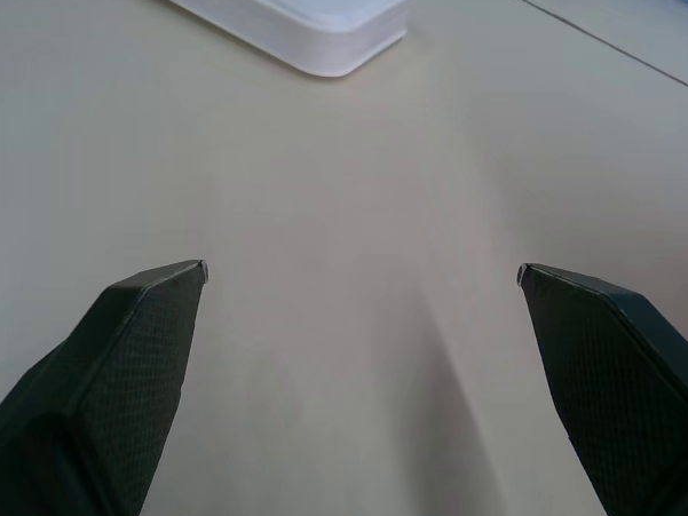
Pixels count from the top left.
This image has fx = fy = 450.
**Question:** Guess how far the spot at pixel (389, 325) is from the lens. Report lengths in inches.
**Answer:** 5.2 inches

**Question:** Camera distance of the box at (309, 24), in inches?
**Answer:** 7.1 inches

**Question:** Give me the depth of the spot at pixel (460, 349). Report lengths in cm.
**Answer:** 13.1 centimeters

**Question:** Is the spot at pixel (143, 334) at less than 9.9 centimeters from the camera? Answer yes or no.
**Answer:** Yes

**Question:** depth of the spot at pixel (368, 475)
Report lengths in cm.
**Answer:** 10.7 centimeters

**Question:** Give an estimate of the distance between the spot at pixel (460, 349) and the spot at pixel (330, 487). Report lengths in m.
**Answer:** 0.053 meters

